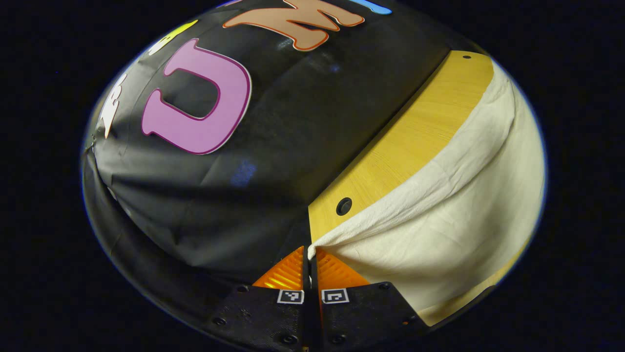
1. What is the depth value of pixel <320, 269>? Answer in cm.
Around 8.9 cm.
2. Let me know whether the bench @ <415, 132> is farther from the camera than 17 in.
No.
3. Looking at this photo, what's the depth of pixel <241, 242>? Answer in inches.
Around 19.3 in.
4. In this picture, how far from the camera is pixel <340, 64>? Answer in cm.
Around 23.4 cm.
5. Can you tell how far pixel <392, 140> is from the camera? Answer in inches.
Around 14.5 in.
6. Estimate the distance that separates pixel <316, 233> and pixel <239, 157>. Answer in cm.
Around 32.5 cm.
